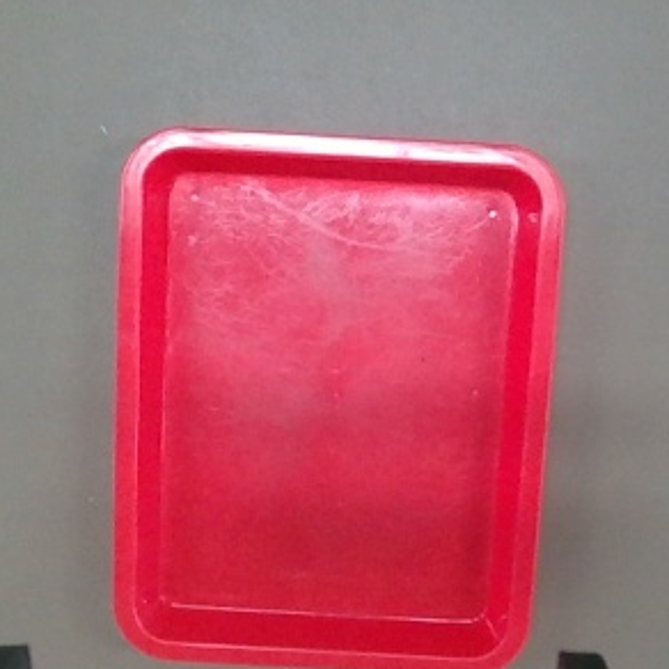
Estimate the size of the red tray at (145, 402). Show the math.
True span ~ 33.0 cm
Edges: (319, 667), (346, 138)
Span in the image = sqrt((346 - 319)**2 + (667 - 138)**2) = 530 px
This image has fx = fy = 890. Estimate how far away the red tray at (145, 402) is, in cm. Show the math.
Distance = focal length * true span / span in the image = 890 * 33.0 / 530 = 55.4 cm
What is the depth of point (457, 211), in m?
0.556
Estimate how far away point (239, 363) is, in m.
0.570
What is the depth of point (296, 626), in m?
0.579
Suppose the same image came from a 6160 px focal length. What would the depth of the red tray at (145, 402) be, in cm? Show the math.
Distance = focal length * true span / span in the image = 6160 * 33.0 / 530 = 383.5 cm
